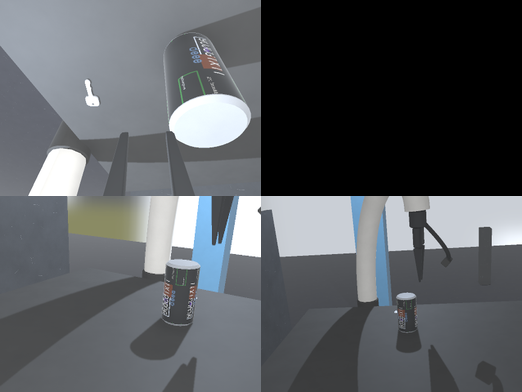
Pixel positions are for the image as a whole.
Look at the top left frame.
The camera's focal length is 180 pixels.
Projected onto the approach axis, the distance from the fingertips to the key comes to sixteen centimetres.
The side of the gripper that the key is on is the left.
The left/right gap between the gripper fingers and the can measures four centimetres right.
For the fingertips to be even with the can, the arm must advance four centimetres.
